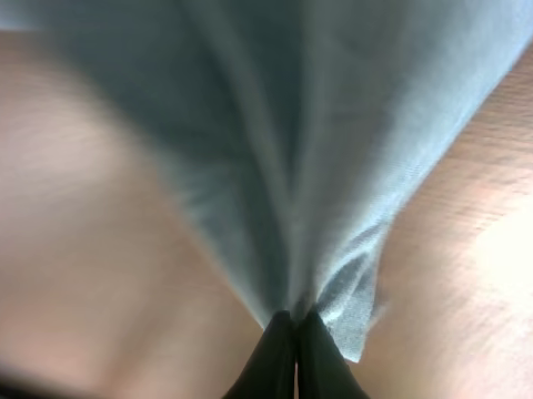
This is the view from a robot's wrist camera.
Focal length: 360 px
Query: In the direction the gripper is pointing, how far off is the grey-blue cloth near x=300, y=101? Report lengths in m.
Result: roughly 0.027 meters
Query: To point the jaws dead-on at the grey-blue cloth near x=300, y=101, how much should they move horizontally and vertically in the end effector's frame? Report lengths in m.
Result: right by 0.001 meters, then up by 0.055 meters
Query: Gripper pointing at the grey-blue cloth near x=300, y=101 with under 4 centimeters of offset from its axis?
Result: nope
